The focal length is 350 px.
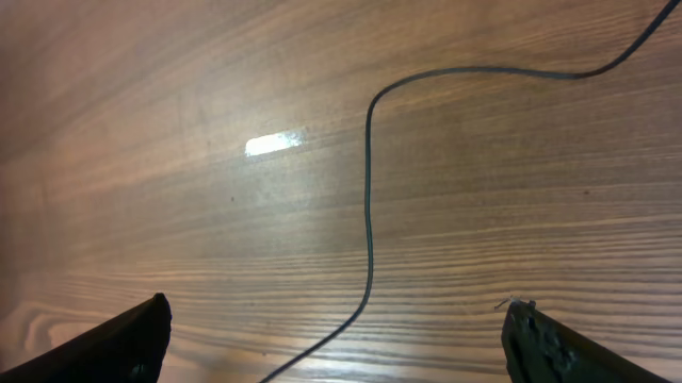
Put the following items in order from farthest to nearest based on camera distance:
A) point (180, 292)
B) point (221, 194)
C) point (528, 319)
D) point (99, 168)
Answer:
point (99, 168)
point (180, 292)
point (221, 194)
point (528, 319)

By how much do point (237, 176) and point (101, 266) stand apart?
0.318 meters

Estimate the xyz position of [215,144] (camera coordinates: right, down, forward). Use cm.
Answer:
(-15.4, -5.9, 43.6)

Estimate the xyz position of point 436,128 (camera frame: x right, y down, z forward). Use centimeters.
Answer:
(9.1, -5.8, 31.9)

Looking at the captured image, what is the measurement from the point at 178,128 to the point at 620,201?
1.593ft

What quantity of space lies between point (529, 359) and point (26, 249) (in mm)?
861

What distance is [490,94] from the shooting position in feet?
0.976

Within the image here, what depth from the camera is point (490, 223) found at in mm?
301

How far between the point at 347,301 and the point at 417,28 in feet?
0.919

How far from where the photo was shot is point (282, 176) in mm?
393

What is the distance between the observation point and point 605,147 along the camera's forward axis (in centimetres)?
26.4

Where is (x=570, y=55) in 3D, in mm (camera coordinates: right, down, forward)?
(185, -107, 271)

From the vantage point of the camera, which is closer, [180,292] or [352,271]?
[352,271]

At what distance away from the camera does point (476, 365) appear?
31.0 centimetres

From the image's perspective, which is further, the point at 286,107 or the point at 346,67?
the point at 286,107

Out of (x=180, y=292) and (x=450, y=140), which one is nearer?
(x=450, y=140)

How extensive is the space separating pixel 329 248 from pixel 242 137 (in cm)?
17.1

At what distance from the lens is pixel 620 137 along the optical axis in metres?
0.260

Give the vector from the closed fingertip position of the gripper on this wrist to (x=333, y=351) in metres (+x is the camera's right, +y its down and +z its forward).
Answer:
(-0.005, 0.140, 0.279)

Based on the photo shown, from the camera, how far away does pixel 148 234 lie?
1.631ft

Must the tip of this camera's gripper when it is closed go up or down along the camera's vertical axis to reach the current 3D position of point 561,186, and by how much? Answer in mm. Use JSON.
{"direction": "up", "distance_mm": 38}

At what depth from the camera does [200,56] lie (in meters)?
0.443

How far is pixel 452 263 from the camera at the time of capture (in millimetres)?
316

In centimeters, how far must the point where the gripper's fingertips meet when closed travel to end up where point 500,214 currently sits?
24.7

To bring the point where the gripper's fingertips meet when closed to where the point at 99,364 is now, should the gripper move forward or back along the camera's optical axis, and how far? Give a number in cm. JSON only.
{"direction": "back", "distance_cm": 2.7}

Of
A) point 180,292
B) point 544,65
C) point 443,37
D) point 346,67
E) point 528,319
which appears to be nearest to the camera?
point 528,319

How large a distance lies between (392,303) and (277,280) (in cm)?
13.8
